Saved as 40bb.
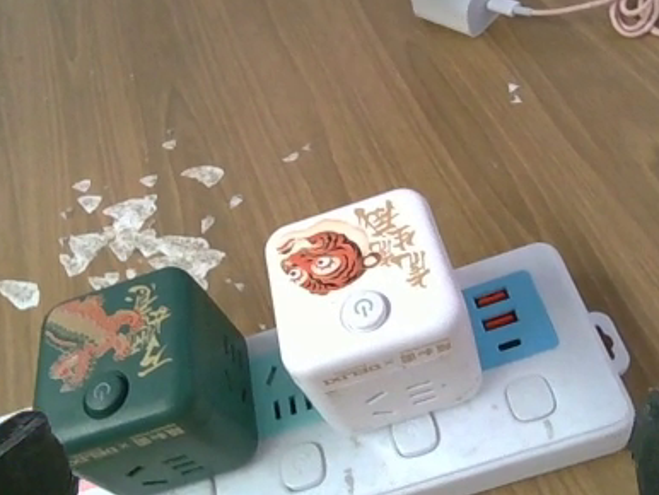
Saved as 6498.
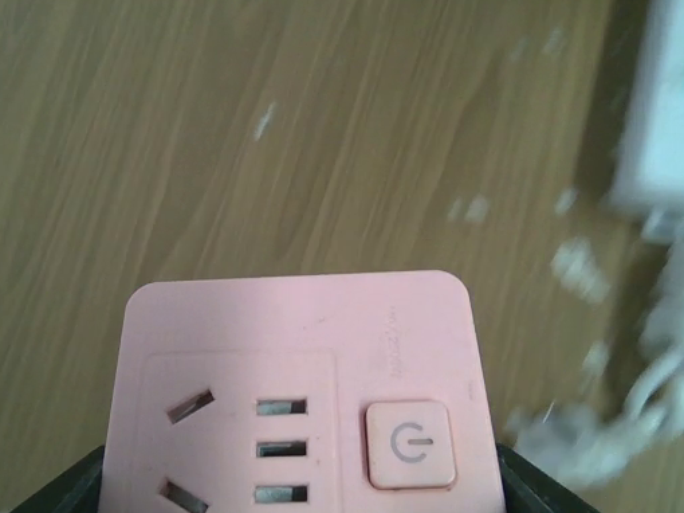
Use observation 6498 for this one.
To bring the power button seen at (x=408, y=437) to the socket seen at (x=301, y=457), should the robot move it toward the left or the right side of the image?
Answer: left
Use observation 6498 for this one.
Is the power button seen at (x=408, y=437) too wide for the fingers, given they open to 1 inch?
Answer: no
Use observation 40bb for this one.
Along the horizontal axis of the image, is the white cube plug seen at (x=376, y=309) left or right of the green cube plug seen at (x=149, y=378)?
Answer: right
